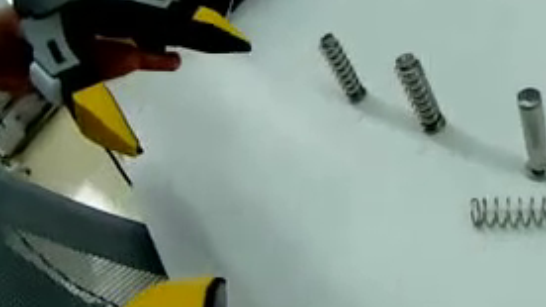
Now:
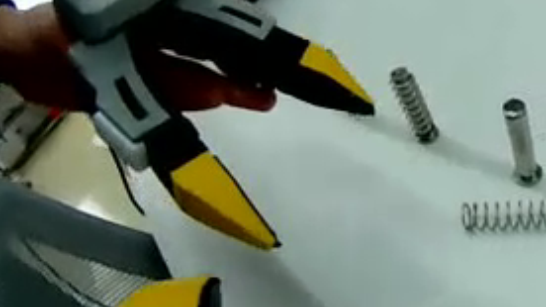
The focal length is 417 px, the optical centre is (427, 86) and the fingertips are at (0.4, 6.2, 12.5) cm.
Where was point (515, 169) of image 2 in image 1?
[527, 163]
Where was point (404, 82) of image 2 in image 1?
[410, 69]
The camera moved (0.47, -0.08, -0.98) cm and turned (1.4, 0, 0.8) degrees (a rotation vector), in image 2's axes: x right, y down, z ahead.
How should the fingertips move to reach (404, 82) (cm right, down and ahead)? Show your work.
Match in image 1: (410, 69)
Lens distortion: small
Without the rotation = (410, 69) rotated by (-1.4, 0, -0.8) degrees = (410, 79)
Disparity in x = 410 - 404 = 6 px, too small to triangulate
Estimated depth: about 25.3 cm
Right of the camera = (x - centre x) * depth / focal length = (404 - 427) * 25.3 / 417 = -1.4 cm
Down from the camera = (y - centre y) * depth / focal length = (82 - 86) * 25.3 / 417 = -0.2 cm
Offset = (right, down, depth) - fingertips = (-1.4, -0.2, 25.3) - (0.4, 6.2, 12.5) = (-1.8, -6.4, 12.8) cm
Between the fingers? no
